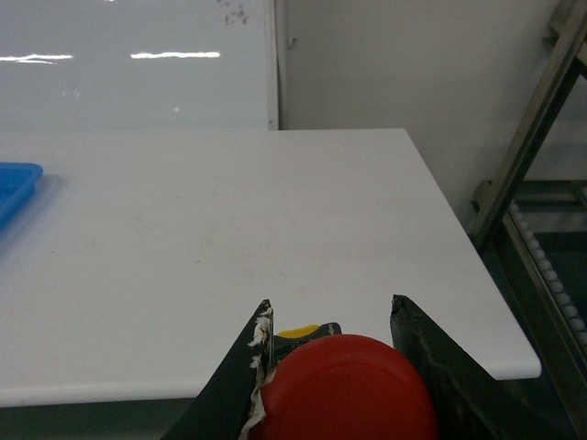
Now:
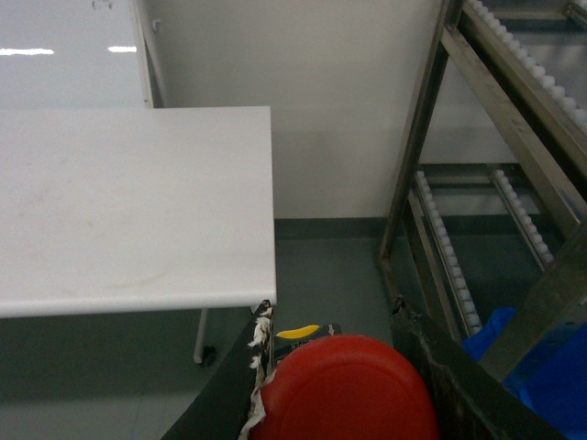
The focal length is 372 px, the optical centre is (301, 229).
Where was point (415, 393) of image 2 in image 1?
on the gripper
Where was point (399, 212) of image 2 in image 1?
[490, 232]
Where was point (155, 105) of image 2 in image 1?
[279, 126]
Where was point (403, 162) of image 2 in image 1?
[504, 182]
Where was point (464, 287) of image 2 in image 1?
[578, 314]
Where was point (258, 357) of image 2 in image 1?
on the gripper
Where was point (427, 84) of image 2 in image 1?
[551, 102]
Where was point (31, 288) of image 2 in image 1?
hidden
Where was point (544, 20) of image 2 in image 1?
out of view
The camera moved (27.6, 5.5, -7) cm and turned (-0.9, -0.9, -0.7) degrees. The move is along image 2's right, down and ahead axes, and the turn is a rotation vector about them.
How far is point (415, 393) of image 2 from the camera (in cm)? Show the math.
Match in image 1: it moves with the camera, so can't triangulate
Estimated depth ≈ 7.2 cm
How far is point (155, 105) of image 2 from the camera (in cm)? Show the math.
Match in image 1: (279, 126)
Lens distortion: small
Corrected for the turn = (279, 126) rotated by (0.9, 0.9, 0.7) degrees = (286, 120)
Shift in x = 286 − 155 = 131 px
Pixels from centre = 286 − 301 = -15 px
Depth = (focal length × move right − pixels from centre × move ahead) ÷ shift = (372 × 27.6 − (-15) × (-7)) ÷ 131 = (10267.2 − 105) ÷ 131 = 10162.2 ÷ 131 = 77.6 cm
